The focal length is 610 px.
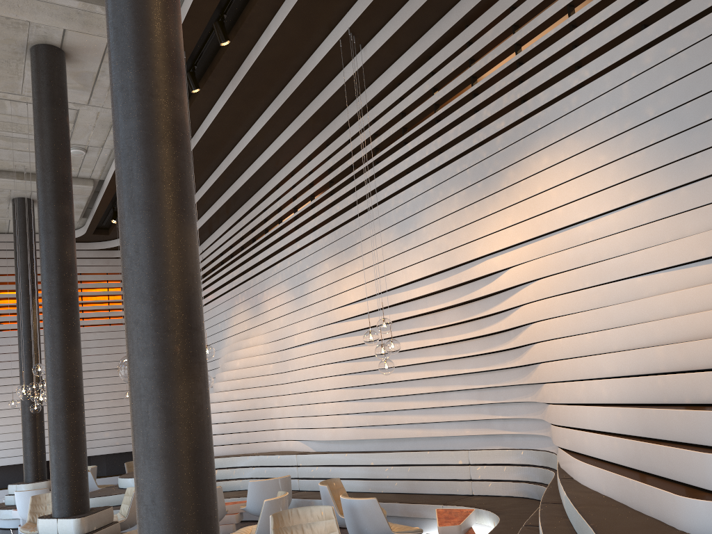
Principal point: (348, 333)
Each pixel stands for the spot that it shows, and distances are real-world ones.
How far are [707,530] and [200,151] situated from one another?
895 centimetres

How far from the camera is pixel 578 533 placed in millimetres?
3522

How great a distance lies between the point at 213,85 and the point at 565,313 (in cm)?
568

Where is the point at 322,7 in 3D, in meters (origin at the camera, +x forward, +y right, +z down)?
(6.49, -0.27, -3.44)

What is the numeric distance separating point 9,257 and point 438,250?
1156 cm

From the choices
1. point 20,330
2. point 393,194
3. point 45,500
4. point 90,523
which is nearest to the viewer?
point 90,523

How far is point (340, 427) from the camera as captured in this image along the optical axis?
8.63m

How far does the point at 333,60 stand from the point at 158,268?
207 inches

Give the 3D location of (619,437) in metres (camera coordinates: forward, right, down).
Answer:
(3.88, 1.71, 0.66)

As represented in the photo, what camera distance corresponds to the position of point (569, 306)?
5.03 meters

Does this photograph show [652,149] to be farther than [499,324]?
No

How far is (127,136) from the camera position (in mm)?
2947

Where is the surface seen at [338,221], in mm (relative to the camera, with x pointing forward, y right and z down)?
(8215, -133, -1499)

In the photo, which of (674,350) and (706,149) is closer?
(674,350)

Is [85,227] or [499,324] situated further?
[85,227]

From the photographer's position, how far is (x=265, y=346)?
33.9 feet

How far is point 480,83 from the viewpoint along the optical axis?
588 cm

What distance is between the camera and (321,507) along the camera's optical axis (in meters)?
5.31

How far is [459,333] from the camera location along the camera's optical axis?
669cm

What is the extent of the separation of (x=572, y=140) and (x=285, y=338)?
581 cm

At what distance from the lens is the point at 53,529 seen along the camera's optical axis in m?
6.42

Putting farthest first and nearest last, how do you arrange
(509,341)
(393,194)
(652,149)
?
1. (393,194)
2. (509,341)
3. (652,149)

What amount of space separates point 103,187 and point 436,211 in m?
7.66
